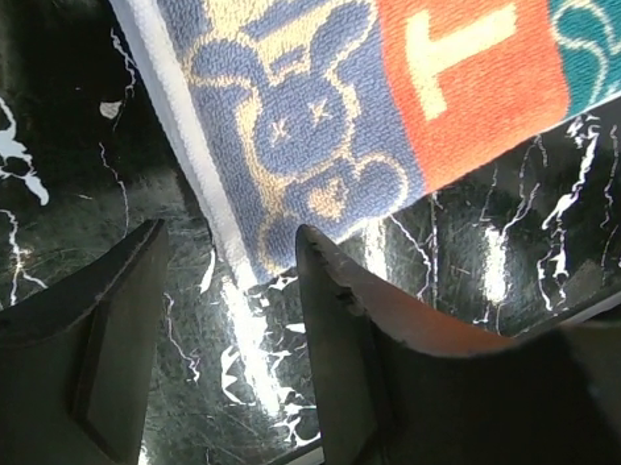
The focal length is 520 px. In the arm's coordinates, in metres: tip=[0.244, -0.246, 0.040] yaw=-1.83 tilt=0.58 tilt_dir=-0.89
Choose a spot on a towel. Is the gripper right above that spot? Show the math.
Towel: pixel (351, 24)
Spot straight below the gripper: (224, 230)
Error right in the image: about 0.039 m
Error up in the image: about 0.058 m
Image right, in the arm's axes = (cos(yaw), sin(yaw)) = (cos(-1.83), sin(-1.83)) = (-0.256, -0.967)
Image up, in the arm's axes = (-sin(yaw), cos(yaw)) = (0.967, -0.256)
Move = error right * image right + error up * image up = 0.039 * (-0.256, -0.967) + 0.058 * (0.967, -0.256) = (0.046, -0.053) m
Target = tip + move = (0.244, -0.246) + (0.046, -0.053) = (0.290, -0.299) m
Distance to move = sqrt(0.046^2 + (-0.053)^2) = 0.070 m
Lined up (within 0.02 m)? 0.070 >= 0.02, so no
